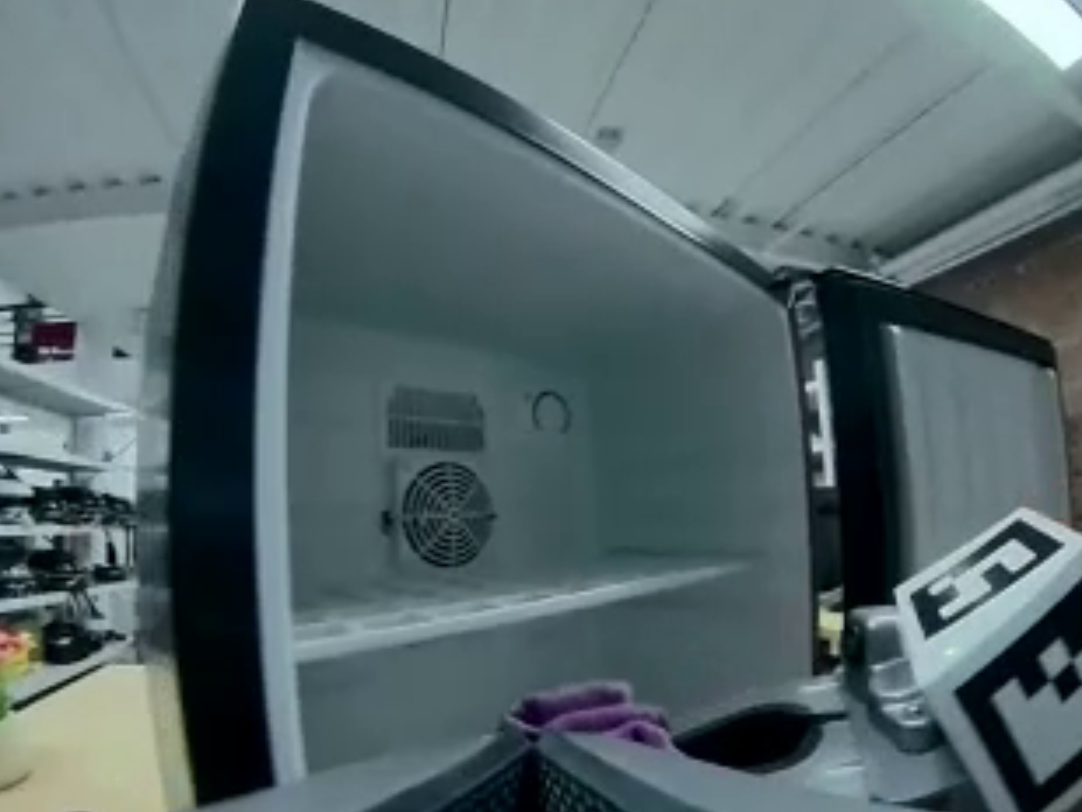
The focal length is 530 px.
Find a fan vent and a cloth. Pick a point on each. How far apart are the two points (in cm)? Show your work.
Fan vent: pixel (442, 505), depth ≈ 39.8 cm
Cloth: pixel (607, 712), depth ≈ 19.6 cm
Offset in the image plane ≈ 12.1 cm
Depth offset = 39.8 − 19.6 = 20.2 cm
Total distance = √(offset in the image plane² + depth offset²) = √(12.1² + 20.2²) = 23.5 cm
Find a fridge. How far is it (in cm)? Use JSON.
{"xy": [488, 432], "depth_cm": 44.4}
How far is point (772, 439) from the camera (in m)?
0.39
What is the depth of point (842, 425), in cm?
35.9
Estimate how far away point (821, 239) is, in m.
3.23
